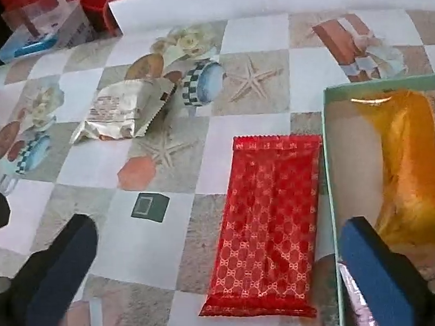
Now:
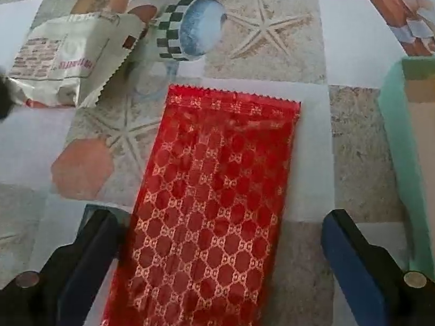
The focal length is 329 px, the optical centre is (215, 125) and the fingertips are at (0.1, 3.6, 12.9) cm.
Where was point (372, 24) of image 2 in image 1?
[326, 67]
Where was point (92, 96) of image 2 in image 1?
[142, 129]
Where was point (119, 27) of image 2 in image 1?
[157, 87]
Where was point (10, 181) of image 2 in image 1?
[89, 184]
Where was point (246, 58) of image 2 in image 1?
[237, 101]
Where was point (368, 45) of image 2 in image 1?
[322, 81]
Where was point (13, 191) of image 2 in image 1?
[91, 190]
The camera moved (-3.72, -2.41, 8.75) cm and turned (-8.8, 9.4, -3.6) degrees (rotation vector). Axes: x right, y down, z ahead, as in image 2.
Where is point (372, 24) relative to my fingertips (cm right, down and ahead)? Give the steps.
Same point in image 1: (326, 67)
Lens distortion: too large to triangulate
Depth ~ 16.6 cm
Right of the camera ~ 9.0 cm
Down from the camera ~ -5.8 cm
From the fingertips = (right, down, depth) - fingertips = (9.0, -5.8, 16.6) - (0.1, 3.6, 12.9) = (8.9, -9.4, 3.7) cm
Would the fingertips close on that exact spot? no
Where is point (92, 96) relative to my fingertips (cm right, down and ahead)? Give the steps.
Same point in image 1: (142, 129)
Lens distortion: too large to triangulate
Depth ~ 13.7 cm
Right of the camera ~ -5.4 cm
Down from the camera ~ -1.3 cm
From the fingertips = (right, down, depth) - fingertips = (-5.4, -1.3, 13.7) - (0.1, 3.6, 12.9) = (-5.5, -4.9, 0.8) cm
Would the fingertips close on that exact spot? no
